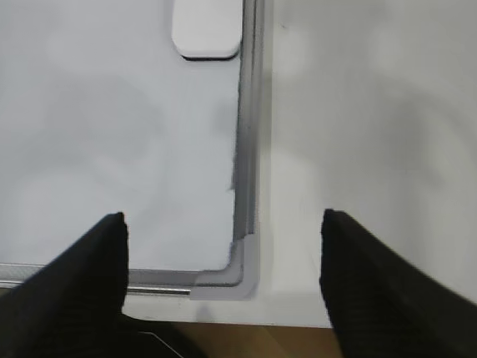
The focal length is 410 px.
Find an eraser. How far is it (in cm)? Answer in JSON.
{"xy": [208, 14], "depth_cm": 36.5}
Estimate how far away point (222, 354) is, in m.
0.310
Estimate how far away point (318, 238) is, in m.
0.336
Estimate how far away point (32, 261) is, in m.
0.325
